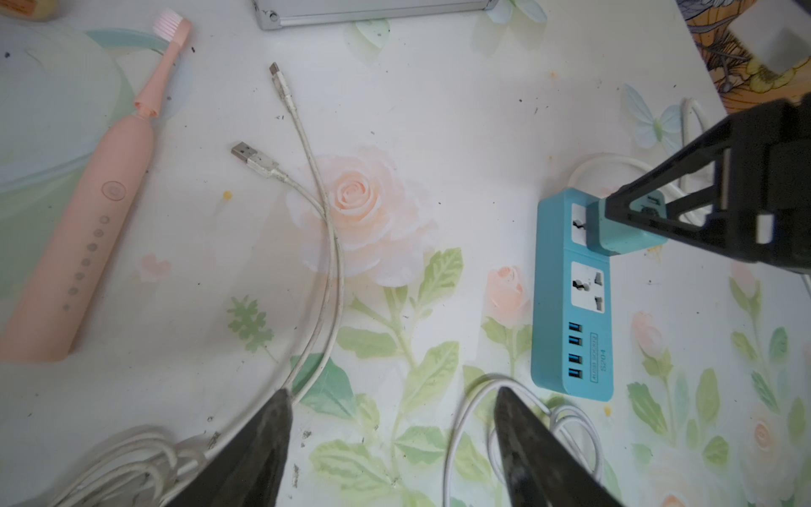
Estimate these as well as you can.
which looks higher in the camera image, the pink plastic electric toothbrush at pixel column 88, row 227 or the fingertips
the pink plastic electric toothbrush at pixel column 88, row 227
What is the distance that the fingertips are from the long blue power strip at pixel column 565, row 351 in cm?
17.6
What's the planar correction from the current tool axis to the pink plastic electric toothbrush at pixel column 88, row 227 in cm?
17.3 to the left, then 2.4 up
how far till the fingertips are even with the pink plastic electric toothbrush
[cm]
8.4
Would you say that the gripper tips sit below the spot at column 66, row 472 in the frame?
no
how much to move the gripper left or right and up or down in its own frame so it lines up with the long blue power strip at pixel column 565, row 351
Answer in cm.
12.8 to the right, then 7.6 down
